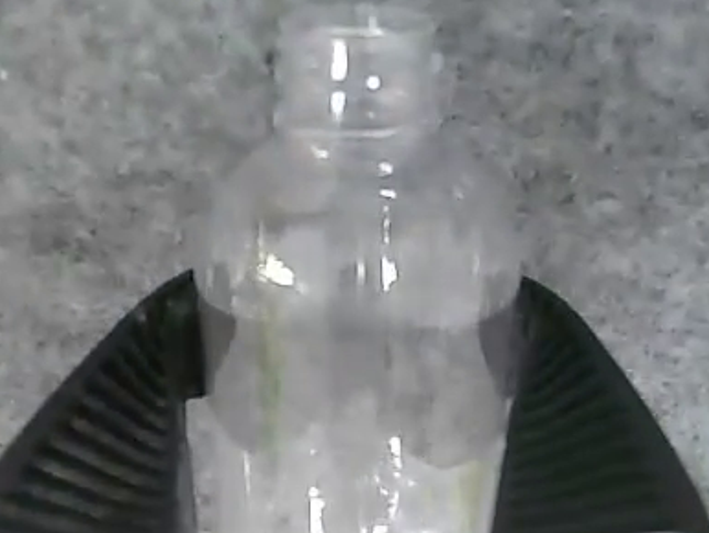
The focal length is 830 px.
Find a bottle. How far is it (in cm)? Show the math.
Position in the image: (359, 274)
Edge pixels: (201, 305), (511, 305)
Span in the image = 511 - 201 = 310 px
True span ≈ 4.7 cm
Depth = focal length × true span / span in the image = 830 × 4.7 / 310 = 12.6 cm
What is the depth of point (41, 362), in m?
0.138
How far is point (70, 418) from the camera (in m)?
0.095
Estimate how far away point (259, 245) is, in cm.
12.2
